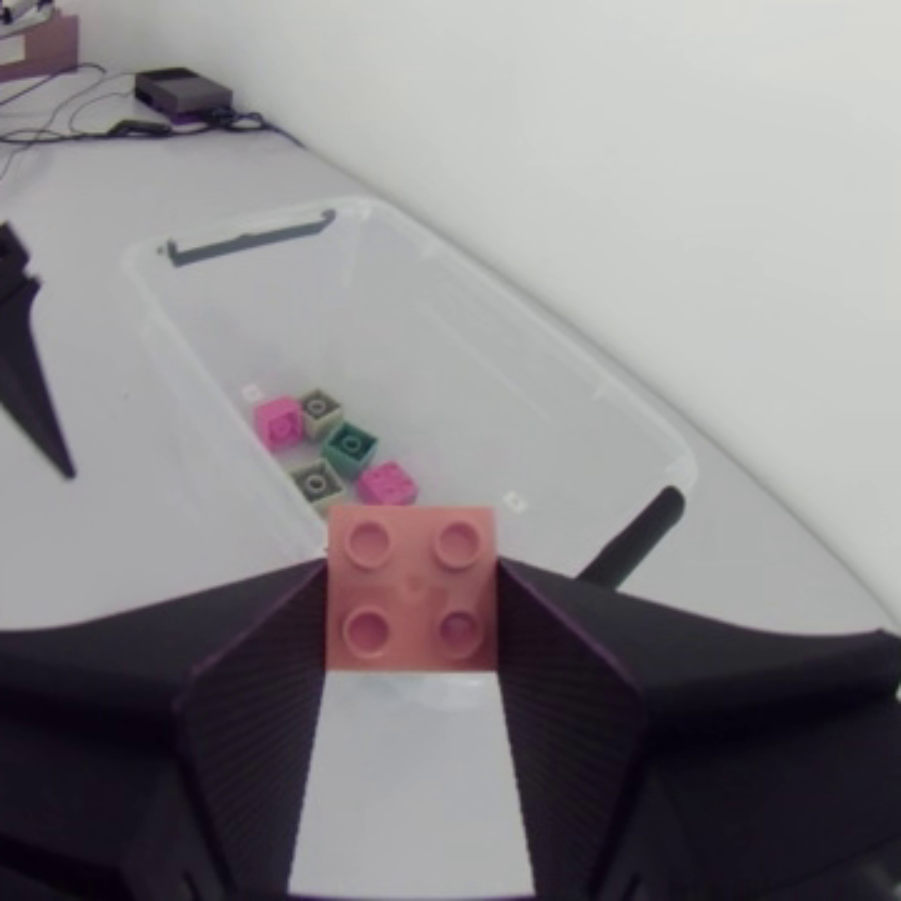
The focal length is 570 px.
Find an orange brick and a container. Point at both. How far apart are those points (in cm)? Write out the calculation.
Orange brick: at (411, 564), depth ~ 10.0 cm
Container: at (469, 326), depth ~ 34.2 cm
Offset across the image ~ 8.9 cm
Depth offset = 34.2 - 10.0 = 24.2 cm
Straight-line distance = sqrt(offset across the image**2 + depth offset**2) = sqrt(8.9**2 + 24.2**2) = 25.8 cm
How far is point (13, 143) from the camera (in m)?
0.708
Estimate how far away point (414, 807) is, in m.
0.272
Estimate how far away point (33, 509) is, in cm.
33.4
